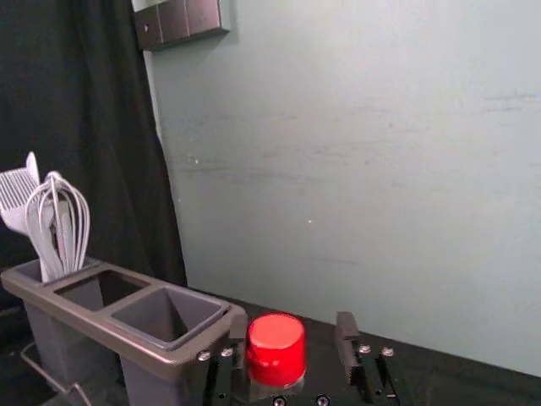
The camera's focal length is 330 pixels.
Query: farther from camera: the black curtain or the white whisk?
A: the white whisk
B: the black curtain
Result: B: the black curtain
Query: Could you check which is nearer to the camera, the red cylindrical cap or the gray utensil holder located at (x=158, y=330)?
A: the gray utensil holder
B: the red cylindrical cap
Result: B: the red cylindrical cap
